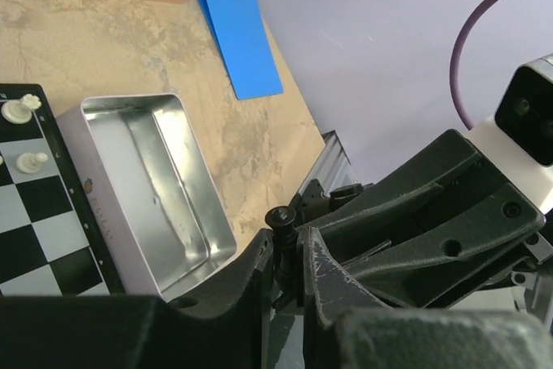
Input: Should the hand be moved left or right to match up with the silver metal tray at column 148, row 148?
Output: left
Input: how much do we shift the wrist sideways to center the fingers on the board at column 32, row 244
Output: left by 19.8 centimeters
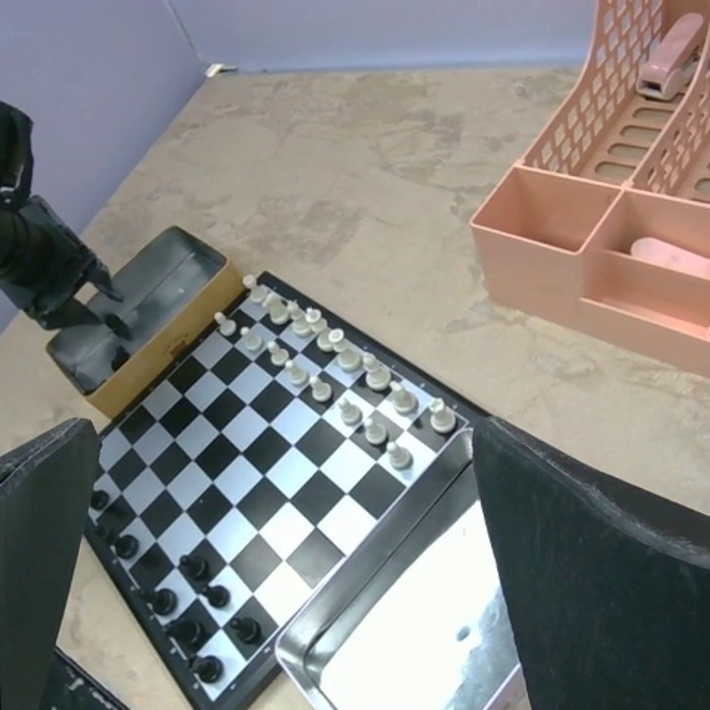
Input: Should the hand be moved left or right to match up with the board at column 249, row 487?
Output: left
Input: how much do we shift the wrist sideways to center the fingers on the silver metal tray at column 397, row 639
Output: right by 7.0 centimeters
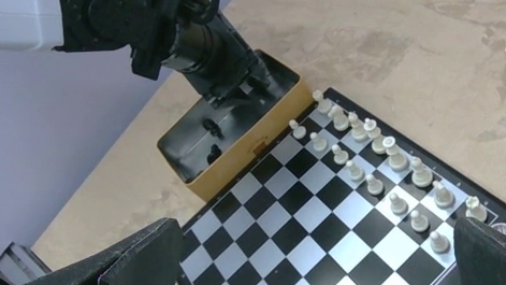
Input: Should the hand be moved left or right to match up with the board at column 304, row 252?
Output: left
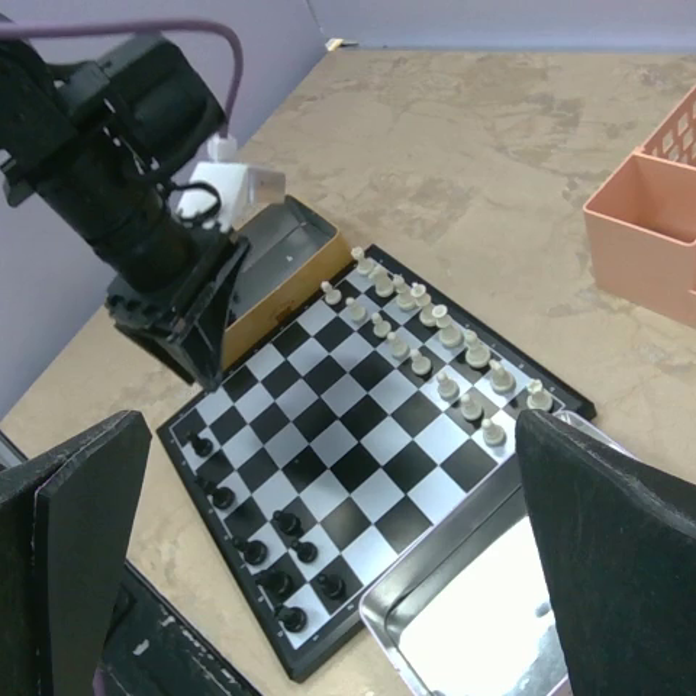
Input: Should the hand be moved left or right to match up with the small black pawn at column 292, row 619?
Output: left
